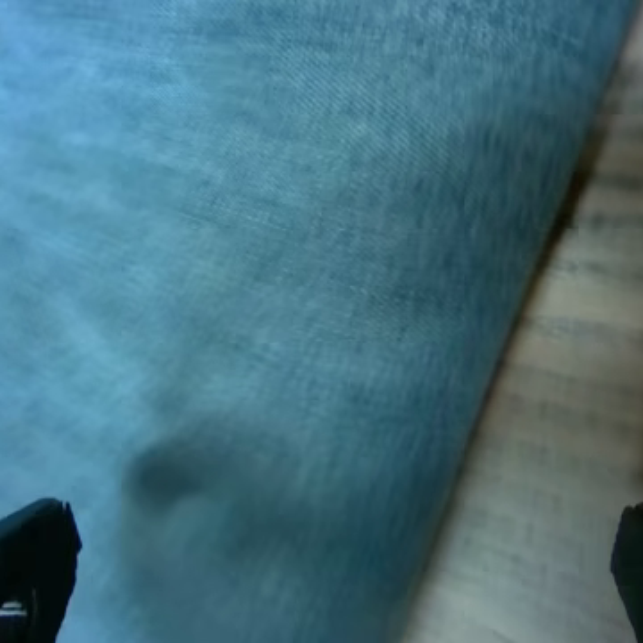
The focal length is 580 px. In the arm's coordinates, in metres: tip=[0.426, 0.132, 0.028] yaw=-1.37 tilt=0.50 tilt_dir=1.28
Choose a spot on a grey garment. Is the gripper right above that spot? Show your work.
Grey garment: pixel (165, 220)
Going straight down, the gripper lands at: (418, 447)
Gap right in the image ≈ -0.069 m
Gap up in the image ≈ 0.049 m
Image right, in the arm's axes = (cos(yaw), sin(yaw)) = (cos(-1.37), sin(-1.37)) = (0.199, -0.980)
Image up, in the arm's axes = (-sin(yaw), cos(yaw)) = (0.980, 0.199)
Move = gap right × image right + gap up × image up = -0.069 × (0.199, -0.980) + 0.049 × (0.980, 0.199) = (0.034, 0.077) m
Goal = tip + move = (0.426, 0.132) + (0.034, 0.077) = (0.460, 0.209) m
Length of the move = √(0.034² + 0.077²) = 0.084 m
Lined up (within 0.02 m)? 0.084 ≥ 0.02, so no
